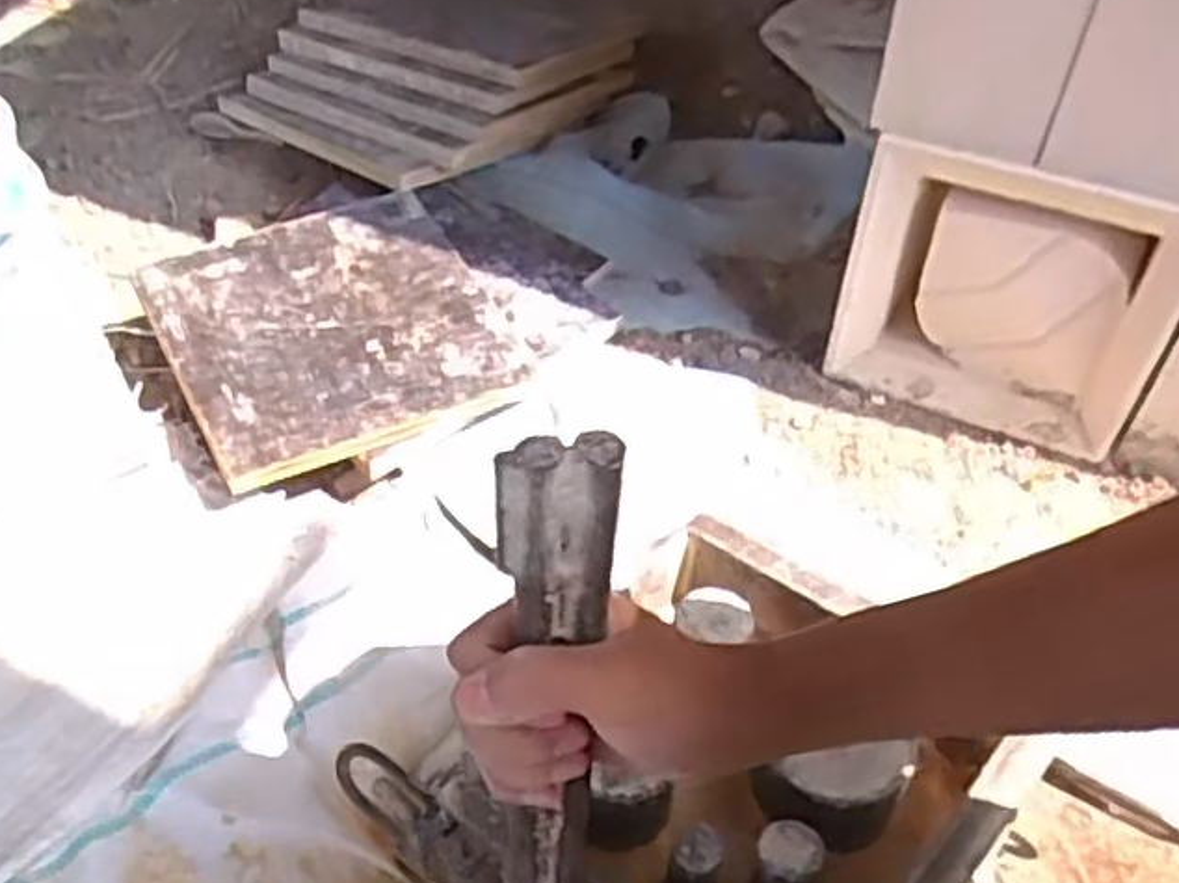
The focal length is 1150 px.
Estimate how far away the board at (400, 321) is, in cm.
90.0
